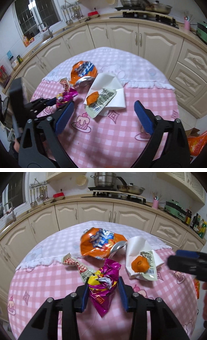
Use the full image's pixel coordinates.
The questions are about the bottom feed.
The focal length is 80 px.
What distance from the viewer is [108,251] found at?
147mm

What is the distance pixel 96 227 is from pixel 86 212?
0.616m

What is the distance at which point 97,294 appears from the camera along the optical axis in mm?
89

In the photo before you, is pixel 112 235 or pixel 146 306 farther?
pixel 112 235

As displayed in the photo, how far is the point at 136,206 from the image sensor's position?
0.576m

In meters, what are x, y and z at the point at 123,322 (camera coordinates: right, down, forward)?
(0.031, 0.102, 0.091)

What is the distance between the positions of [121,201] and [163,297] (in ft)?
2.430

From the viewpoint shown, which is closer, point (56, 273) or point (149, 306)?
point (149, 306)

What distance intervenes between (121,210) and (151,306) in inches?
30.12

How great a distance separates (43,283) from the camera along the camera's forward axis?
0.419 ft

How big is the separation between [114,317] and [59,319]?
0.291ft

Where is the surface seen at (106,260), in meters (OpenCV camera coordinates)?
(0.004, 0.006, 0.123)

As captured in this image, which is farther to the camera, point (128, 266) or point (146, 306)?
point (128, 266)

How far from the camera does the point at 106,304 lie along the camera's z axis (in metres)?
0.095

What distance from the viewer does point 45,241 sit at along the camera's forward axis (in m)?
0.232

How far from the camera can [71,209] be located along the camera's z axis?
0.794 m

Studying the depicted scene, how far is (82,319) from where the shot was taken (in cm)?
9.3
